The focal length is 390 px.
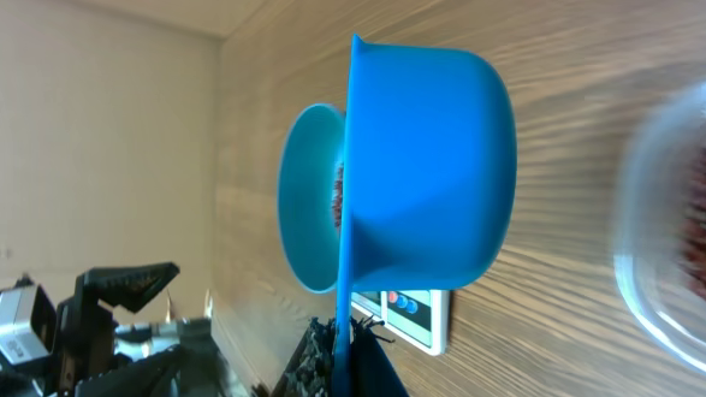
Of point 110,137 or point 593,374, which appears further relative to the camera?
point 110,137

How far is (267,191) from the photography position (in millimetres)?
727

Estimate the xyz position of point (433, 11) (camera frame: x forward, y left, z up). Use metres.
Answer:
(0.374, -0.077, 0.179)

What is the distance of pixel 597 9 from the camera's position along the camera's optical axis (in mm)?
251

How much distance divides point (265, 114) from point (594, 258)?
62.2 centimetres

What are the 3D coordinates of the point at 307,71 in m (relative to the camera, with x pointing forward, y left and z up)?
(0.598, 0.070, 0.194)

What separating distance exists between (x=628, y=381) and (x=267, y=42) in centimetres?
73.3

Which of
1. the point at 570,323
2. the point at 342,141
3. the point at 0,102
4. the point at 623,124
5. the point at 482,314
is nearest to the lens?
the point at 623,124

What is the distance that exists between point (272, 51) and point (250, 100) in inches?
5.34

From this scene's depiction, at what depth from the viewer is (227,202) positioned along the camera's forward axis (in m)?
0.940

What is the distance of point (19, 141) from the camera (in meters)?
0.840

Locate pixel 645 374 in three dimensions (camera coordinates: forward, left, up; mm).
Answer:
(223, -168, -101)

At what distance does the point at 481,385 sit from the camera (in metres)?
0.316

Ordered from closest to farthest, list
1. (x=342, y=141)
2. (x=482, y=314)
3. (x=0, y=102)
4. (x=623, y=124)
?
(x=623, y=124), (x=482, y=314), (x=342, y=141), (x=0, y=102)

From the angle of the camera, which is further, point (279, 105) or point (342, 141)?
point (279, 105)

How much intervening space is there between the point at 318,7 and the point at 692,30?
0.475 metres

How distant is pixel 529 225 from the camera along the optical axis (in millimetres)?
285

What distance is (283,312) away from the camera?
65.5 cm

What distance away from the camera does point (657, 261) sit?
0.719 feet

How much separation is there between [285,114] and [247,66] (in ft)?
0.853

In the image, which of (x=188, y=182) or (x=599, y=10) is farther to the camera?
(x=188, y=182)

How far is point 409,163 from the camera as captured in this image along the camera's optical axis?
0.320 feet

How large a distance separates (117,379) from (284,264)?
366 mm
